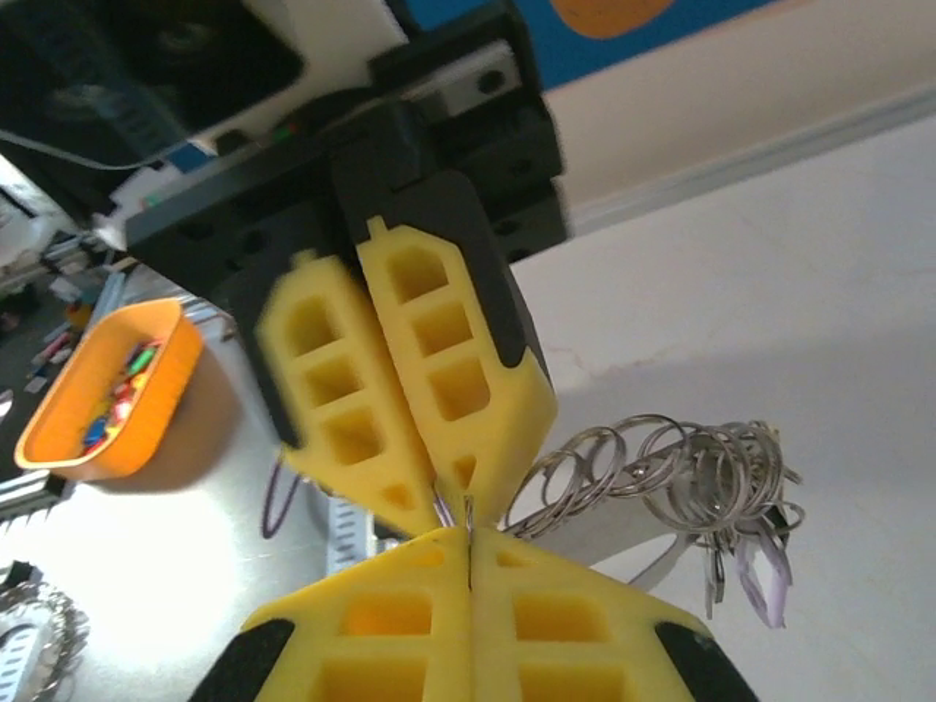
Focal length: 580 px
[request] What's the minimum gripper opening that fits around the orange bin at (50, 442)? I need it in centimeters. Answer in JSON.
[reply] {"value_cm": 24.3}
